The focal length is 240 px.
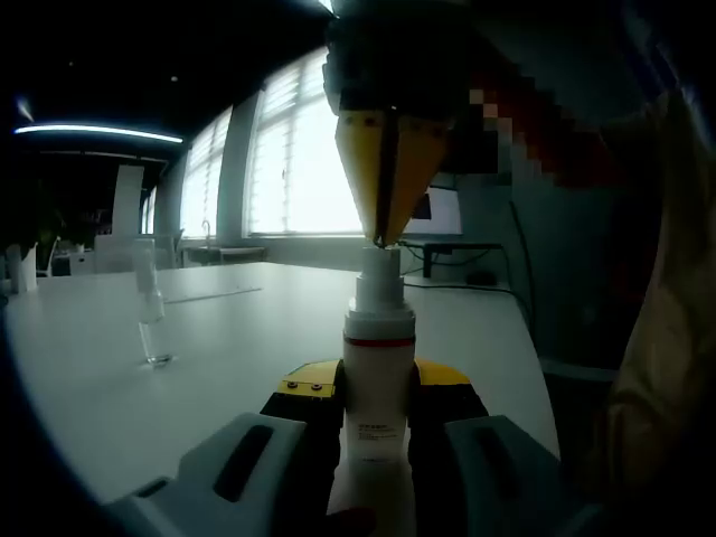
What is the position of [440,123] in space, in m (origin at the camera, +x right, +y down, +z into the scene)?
(0.036, -0.066, 0.093)

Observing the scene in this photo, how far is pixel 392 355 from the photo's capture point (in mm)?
86

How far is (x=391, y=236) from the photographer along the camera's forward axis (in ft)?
0.34

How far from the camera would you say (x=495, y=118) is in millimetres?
1057

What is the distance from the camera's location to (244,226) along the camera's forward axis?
8.060 ft

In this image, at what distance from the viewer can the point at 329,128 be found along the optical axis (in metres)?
1.69

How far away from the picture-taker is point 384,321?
0.09 m

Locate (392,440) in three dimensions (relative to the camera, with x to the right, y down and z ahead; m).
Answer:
(0.014, 0.083, 0.088)

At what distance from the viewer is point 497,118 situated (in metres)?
1.05

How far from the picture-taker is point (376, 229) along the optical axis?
0.10 meters

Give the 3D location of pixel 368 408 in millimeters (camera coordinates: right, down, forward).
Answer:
(3, 62, 88)

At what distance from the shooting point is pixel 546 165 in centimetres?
95.3
